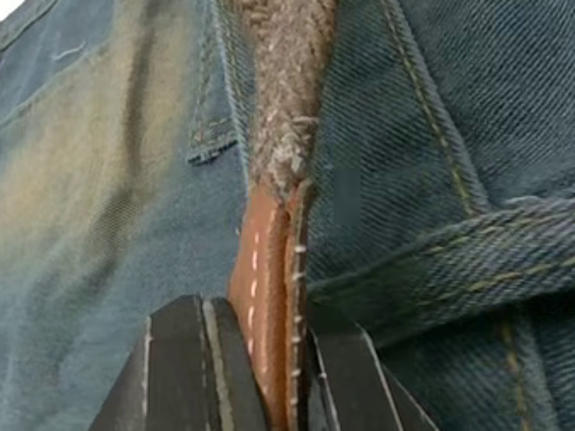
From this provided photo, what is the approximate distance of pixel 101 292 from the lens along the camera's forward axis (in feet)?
0.642

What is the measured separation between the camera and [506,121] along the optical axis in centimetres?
12.3

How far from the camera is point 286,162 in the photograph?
79 millimetres

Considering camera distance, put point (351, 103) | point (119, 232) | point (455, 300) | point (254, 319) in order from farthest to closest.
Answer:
point (119, 232) → point (351, 103) → point (455, 300) → point (254, 319)

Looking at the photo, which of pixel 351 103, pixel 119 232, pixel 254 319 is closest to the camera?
pixel 254 319

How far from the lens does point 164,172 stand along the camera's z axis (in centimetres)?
20.0

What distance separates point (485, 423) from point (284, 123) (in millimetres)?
53

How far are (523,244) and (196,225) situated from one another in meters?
0.103

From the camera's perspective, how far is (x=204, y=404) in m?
0.062

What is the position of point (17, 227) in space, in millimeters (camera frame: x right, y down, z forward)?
(-113, 4, 269)

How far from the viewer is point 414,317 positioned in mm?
107

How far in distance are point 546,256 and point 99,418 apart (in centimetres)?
6.6

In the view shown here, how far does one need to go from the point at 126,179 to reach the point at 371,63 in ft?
0.309

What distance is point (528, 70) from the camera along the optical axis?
126mm

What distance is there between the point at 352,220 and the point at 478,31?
44 millimetres

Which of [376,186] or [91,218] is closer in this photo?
[376,186]

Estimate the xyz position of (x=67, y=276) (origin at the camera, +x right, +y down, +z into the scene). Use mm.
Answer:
(-71, 19, 208)

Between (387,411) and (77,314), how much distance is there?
0.508 feet

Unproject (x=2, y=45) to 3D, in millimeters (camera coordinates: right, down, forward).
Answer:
(-163, -98, 374)

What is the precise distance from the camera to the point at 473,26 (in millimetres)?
137

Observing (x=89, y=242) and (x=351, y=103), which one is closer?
(x=351, y=103)

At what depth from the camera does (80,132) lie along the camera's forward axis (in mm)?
252

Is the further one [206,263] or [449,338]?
[206,263]
